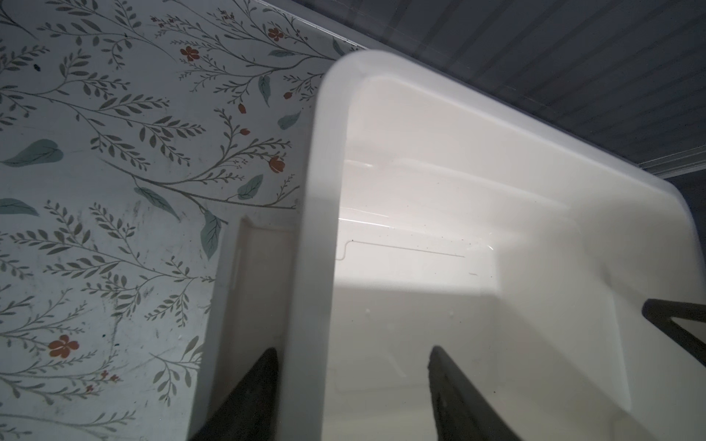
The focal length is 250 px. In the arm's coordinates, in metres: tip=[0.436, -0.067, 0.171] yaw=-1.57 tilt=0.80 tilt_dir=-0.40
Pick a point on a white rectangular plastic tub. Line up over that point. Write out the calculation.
White rectangular plastic tub: at (489, 241)
Going straight down, the gripper lands at: (289, 320)
Offset right in the picture ≈ 0.260 m
Offset up in the picture ≈ 0.084 m
Picture right, in the arm's axes = (cos(yaw), sin(yaw)) = (cos(-1.57), sin(-1.57)) = (0.001, -1.000)
Picture up, in the arm's axes = (-sin(yaw), cos(yaw)) = (1.000, 0.001)
Move = offset right * picture right + offset up * picture up = 0.260 * (0.001, -1.000) + 0.084 * (1.000, 0.001) = (0.084, -0.260) m
Target = tip + move = (0.436, -0.067) + (0.084, -0.260) = (0.520, -0.327) m
Distance to move = sqrt(0.084^2 + (-0.260)^2) = 0.273 m
Lined up before moving (within 0.02 m)? 0.273 >= 0.02, so no
